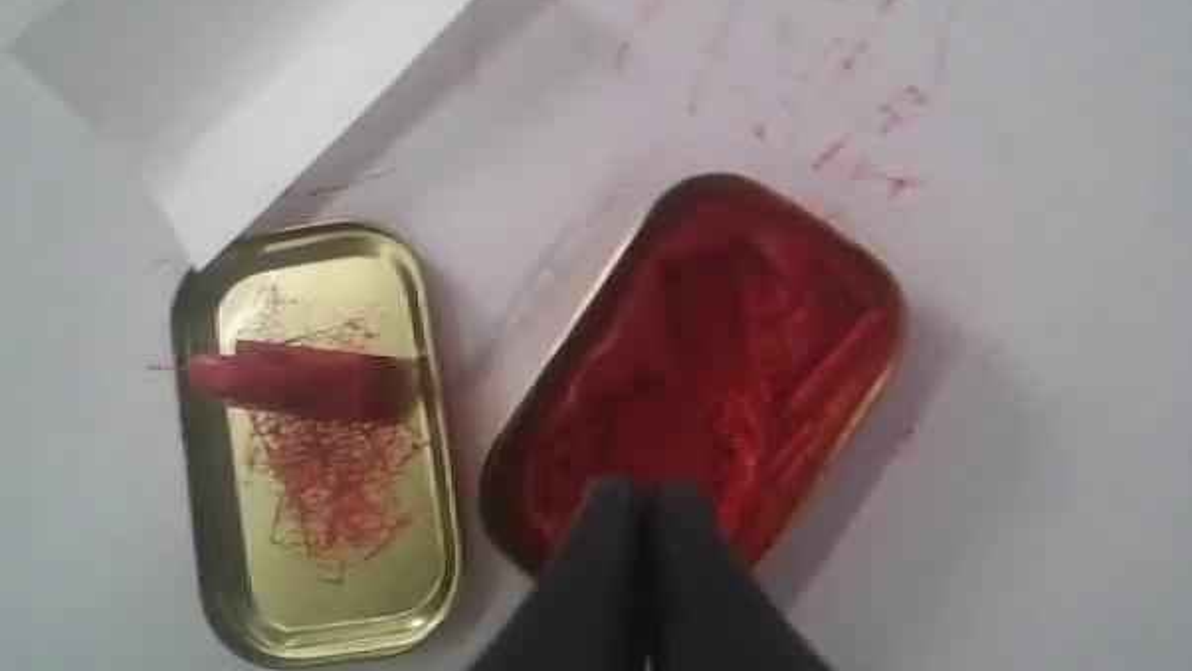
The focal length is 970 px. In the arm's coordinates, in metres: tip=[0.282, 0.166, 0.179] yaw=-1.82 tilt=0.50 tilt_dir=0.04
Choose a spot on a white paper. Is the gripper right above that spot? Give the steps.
White paper: pixel (240, 34)
Where the gripper would land: (714, 511)
Gap right in the image: about -0.163 m
Gap up in the image: about 0.158 m
Image right, in the arm's axes = (cos(yaw), sin(yaw)) = (cos(-1.82), sin(-1.82)) = (-0.247, -0.969)
Image up, in the arm's axes = (-sin(yaw), cos(yaw)) = (0.969, -0.247)
Move = gap right * image right + gap up * image up = -0.163 * (-0.247, -0.969) + 0.158 * (0.969, -0.247) = (0.193, 0.119) m
Target = tip + move = (0.282, 0.166) + (0.193, 0.119) = (0.475, 0.285) m
Distance to move = sqrt(0.193^2 + 0.119^2) = 0.227 m
Lined up (within 0.02 m)? 0.227 >= 0.02, so no
